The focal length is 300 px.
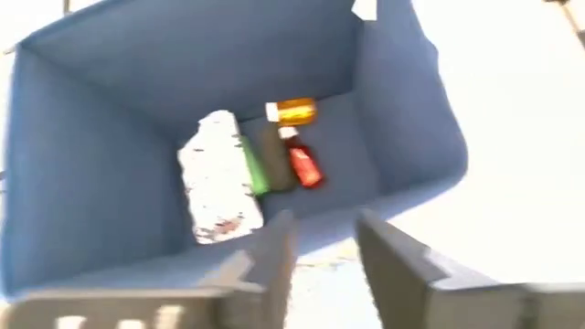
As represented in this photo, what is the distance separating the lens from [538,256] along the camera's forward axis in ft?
1.32

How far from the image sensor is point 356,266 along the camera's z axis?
402 millimetres

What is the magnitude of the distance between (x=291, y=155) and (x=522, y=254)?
13.78 inches

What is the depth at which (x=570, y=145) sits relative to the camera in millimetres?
428

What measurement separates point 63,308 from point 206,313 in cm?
1.8

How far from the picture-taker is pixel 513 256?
1.337 feet

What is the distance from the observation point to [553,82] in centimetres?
45.2

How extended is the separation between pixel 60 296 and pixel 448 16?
628 mm

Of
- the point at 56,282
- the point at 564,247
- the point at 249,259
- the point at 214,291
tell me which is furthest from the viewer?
the point at 564,247

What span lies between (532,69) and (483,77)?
72 millimetres

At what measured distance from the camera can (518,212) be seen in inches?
16.51

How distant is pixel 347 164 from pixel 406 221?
12.3 cm

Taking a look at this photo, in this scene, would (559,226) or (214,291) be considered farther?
(559,226)

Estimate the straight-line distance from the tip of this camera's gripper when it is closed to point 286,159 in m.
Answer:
0.32

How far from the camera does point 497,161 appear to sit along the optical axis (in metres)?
0.44

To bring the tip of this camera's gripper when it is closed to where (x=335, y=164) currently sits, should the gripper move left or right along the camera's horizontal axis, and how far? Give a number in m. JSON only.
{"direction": "right", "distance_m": 0.050}

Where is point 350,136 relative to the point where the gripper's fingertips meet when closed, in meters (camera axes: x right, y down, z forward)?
(0.072, -0.065, 0.331)

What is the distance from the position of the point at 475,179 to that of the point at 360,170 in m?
0.18

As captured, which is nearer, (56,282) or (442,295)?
(442,295)

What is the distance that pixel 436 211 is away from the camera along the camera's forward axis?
0.44 m

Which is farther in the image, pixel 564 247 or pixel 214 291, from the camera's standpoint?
pixel 564 247

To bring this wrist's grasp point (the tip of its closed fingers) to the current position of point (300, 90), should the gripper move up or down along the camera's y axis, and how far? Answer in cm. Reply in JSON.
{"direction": "up", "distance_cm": 13.1}

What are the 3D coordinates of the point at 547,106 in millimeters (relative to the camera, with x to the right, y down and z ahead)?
(385, -94, 446)

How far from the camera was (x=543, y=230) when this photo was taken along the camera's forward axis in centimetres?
40.9

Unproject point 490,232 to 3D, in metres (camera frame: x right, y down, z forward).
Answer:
(0.280, 0.093, 0.420)

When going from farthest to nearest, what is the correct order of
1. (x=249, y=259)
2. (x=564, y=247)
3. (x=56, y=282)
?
(x=564, y=247)
(x=56, y=282)
(x=249, y=259)

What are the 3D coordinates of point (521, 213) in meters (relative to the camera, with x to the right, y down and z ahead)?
(0.324, 0.065, 0.419)
